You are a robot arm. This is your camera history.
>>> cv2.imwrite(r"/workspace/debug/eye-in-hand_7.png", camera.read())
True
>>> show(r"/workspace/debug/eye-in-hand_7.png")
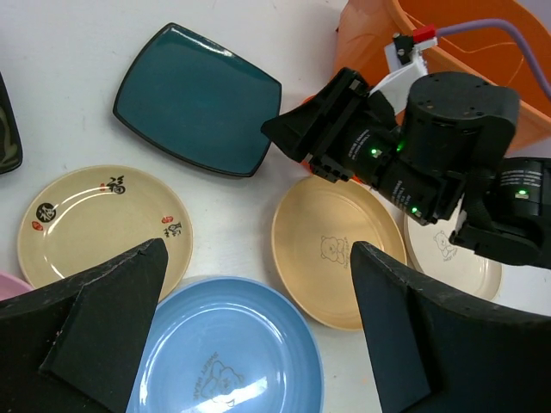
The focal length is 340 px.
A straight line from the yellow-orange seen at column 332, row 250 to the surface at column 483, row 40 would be 53.8 centimeters long.
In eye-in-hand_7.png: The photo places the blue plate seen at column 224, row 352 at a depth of 33.4 centimeters.
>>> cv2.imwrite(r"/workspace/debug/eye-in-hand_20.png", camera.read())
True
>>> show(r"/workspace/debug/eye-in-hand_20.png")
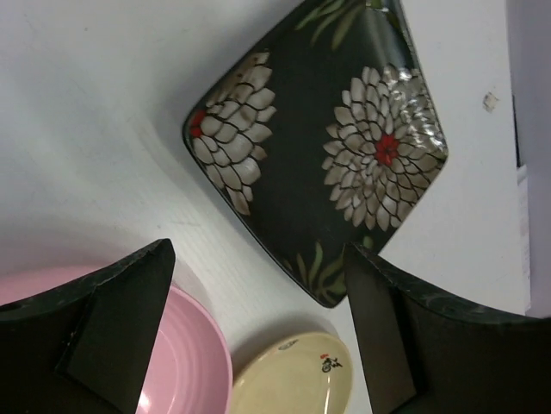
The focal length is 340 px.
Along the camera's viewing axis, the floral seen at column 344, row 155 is 26.5 centimeters out.
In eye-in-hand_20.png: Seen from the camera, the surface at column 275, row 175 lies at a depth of 23.3 centimeters.
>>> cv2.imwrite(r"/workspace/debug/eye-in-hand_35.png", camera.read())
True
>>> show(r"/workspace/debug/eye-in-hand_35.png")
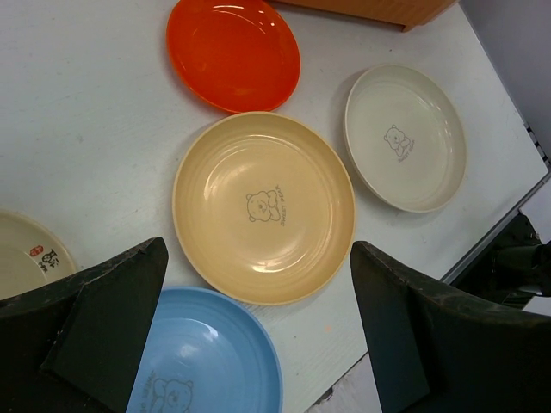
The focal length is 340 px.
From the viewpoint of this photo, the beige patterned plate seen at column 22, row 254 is 27.6 centimeters away.
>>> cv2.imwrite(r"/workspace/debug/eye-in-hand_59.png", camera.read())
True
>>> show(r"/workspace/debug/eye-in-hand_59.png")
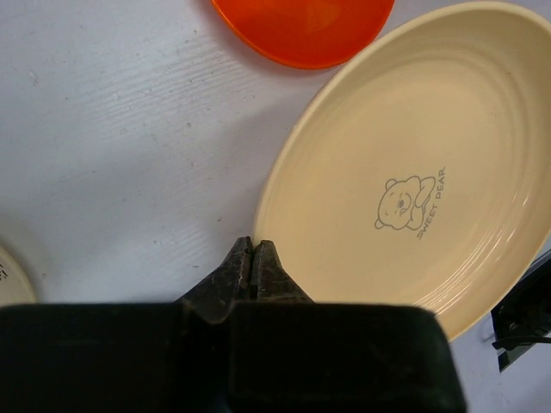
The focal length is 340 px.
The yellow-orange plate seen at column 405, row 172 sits 17.4 centimeters from the camera.
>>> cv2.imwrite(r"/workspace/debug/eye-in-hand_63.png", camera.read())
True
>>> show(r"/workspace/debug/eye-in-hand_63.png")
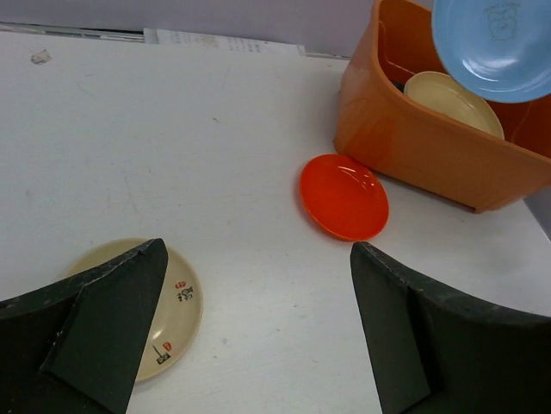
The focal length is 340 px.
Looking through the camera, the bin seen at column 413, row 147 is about 48.5 centimeters away.
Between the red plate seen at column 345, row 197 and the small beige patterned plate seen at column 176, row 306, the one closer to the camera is the small beige patterned plate.
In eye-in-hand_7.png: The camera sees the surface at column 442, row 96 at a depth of 22.3 centimeters.
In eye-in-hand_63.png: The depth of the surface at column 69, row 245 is 38.0 centimeters.
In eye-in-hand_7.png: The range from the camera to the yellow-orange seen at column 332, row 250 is 43.3 centimeters.
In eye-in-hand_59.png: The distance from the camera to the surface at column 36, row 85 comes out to 18.8 centimeters.
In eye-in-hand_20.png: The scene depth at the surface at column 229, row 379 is 22.6 centimeters.
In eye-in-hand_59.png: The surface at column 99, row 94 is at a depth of 20.0 centimeters.
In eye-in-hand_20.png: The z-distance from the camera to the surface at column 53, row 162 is 17.0 centimeters.
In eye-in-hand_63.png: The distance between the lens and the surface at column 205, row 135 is 51.0 centimeters.
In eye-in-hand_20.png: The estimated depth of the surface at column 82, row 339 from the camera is 8.0 centimeters.
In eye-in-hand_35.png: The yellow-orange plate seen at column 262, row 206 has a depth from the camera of 36.1 centimeters.
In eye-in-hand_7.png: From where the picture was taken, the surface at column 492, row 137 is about 21.6 centimeters away.
